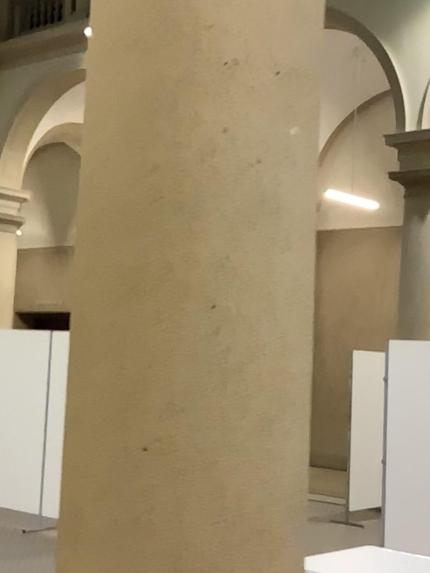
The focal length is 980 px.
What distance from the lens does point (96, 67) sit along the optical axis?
2.06 meters

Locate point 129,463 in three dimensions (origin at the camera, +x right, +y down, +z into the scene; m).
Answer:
(-0.17, 0.35, 1.90)

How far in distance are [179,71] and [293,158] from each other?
299 mm

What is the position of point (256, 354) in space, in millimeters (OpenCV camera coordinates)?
(82, 134, 1938)

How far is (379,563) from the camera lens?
9.72 feet

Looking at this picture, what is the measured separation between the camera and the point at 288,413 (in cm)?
200

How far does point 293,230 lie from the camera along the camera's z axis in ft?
6.64

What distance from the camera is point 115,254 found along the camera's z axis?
76.5 inches

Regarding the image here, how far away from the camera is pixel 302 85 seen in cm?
207

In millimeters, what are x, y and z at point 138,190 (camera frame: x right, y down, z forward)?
(-154, -193, 1943)

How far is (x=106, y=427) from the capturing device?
6.32ft

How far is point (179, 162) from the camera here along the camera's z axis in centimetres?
193

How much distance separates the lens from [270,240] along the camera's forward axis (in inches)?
77.8
